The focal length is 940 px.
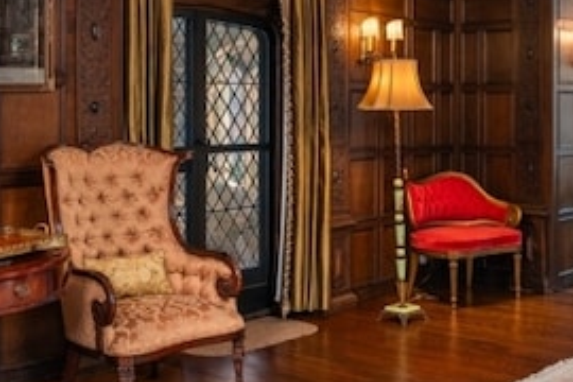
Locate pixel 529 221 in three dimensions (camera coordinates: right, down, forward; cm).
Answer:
(186, 24, 708)

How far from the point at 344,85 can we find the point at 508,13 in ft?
5.29

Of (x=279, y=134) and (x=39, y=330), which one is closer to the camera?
(x=39, y=330)

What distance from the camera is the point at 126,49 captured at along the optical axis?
5251 mm

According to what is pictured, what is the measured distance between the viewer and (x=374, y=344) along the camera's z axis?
5.58 meters

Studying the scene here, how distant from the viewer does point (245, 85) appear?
20.6ft

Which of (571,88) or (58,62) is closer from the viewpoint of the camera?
(58,62)

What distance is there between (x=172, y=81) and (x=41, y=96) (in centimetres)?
86

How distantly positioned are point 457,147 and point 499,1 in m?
1.22

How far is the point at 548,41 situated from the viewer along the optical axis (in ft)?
22.6

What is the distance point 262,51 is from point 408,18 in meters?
1.32

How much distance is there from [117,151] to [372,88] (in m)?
1.91

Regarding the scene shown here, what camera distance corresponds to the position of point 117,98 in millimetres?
5211

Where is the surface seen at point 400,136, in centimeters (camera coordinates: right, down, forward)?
(83, -40, 685)

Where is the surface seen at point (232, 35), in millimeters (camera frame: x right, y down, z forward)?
(-348, -1016, 6151)

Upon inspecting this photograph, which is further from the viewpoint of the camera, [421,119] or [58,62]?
[421,119]

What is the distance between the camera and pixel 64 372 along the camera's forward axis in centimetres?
475

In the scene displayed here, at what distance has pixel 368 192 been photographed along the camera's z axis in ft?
22.3

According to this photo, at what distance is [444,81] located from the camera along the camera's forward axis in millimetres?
7393

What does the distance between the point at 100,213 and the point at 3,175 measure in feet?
1.61

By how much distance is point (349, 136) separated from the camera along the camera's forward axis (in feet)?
21.6
